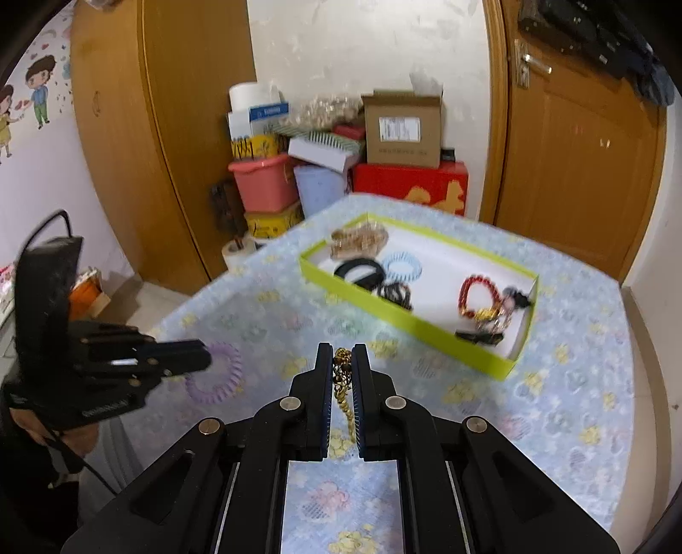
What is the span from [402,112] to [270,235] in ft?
2.108

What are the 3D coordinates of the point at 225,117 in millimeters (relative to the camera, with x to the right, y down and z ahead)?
(-428, -634, 771)

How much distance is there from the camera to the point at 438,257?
354 millimetres

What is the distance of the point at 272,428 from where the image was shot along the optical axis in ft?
0.209

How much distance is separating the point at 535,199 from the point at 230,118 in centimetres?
117.6

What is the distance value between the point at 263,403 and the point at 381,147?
81.5 cm

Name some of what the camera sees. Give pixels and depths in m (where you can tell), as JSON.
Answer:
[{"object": "gold chain", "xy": [343, 384]}, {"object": "red gift box", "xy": [409, 181], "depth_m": 0.804}]

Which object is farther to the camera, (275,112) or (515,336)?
(275,112)

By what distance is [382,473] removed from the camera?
16.3cm

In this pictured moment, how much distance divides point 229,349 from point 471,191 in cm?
102.0

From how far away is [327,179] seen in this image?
809 mm

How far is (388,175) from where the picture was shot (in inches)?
31.96

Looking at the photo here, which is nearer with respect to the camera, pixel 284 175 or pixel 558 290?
pixel 558 290

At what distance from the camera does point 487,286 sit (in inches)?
11.73

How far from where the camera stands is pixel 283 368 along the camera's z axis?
0.247 m

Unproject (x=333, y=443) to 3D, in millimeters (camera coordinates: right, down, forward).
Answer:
(-5, 128, 187)

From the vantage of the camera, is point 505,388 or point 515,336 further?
point 515,336

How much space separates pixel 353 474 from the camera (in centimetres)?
16.5
